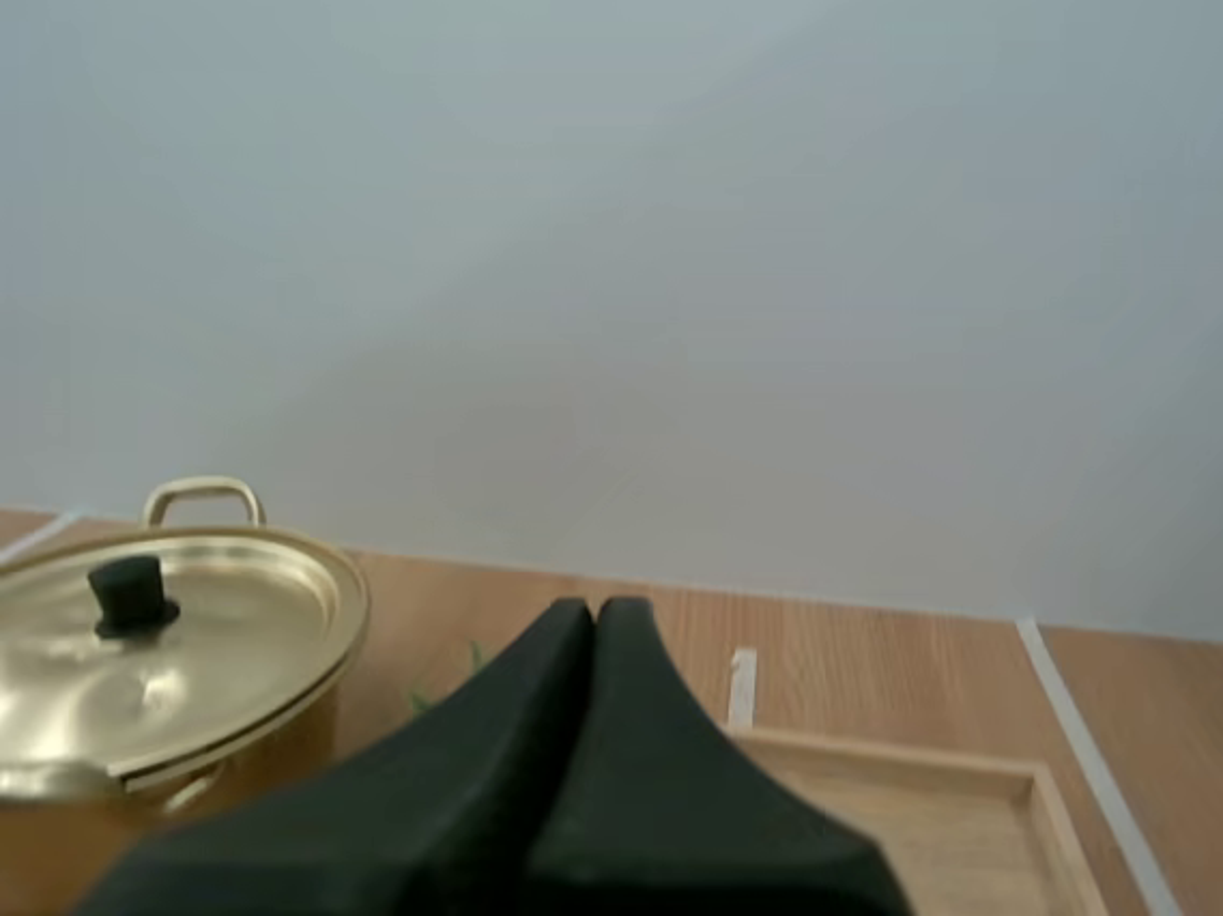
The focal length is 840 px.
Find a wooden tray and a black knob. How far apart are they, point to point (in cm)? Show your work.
Wooden tray: at (976, 835), depth ~ 32.9 cm
Black knob: at (136, 609), depth ~ 30.7 cm
Gap in the image plane ~ 33.4 cm
Depth gap = 32.9 - 30.7 = 2.2 cm
Distance = sqrt(gap in the image plane**2 + depth gap**2) = sqrt(33.4**2 + 2.2**2) = 33.5 cm
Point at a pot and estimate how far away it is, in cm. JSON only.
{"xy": [175, 659], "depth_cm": 30.0}
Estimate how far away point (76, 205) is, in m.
0.472
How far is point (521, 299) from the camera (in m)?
0.464
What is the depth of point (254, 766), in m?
0.285
